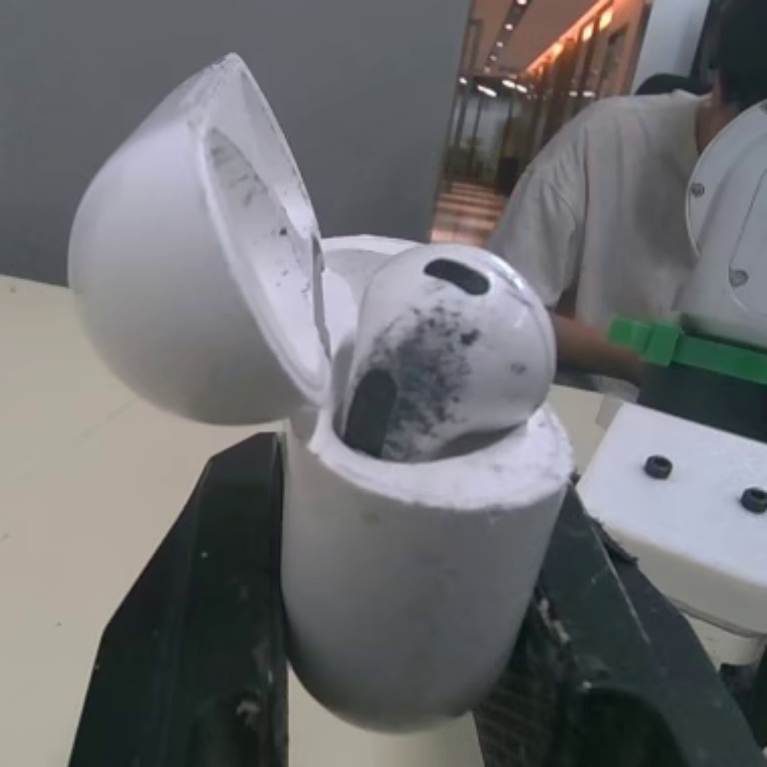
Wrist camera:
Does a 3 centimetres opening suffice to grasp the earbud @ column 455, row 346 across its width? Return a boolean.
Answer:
true
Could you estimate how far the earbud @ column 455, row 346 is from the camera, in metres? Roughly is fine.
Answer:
0.06 metres
